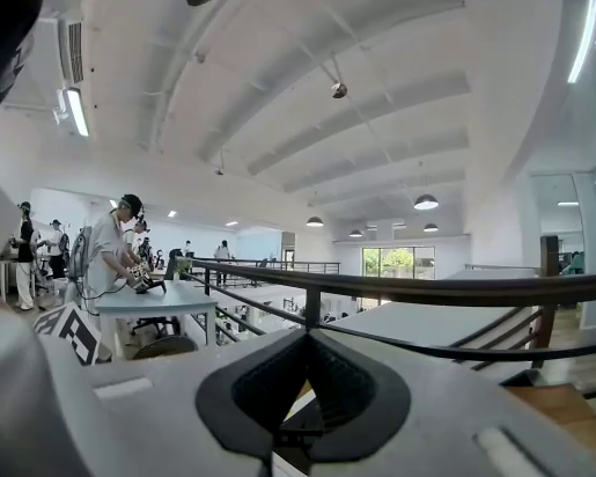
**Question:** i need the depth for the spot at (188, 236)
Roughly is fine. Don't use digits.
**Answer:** Five hundred thirty-three centimetres.

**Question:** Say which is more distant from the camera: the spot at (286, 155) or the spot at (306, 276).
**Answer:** The spot at (286, 155).

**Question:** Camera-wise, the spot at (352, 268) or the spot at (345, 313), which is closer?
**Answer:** The spot at (352, 268).

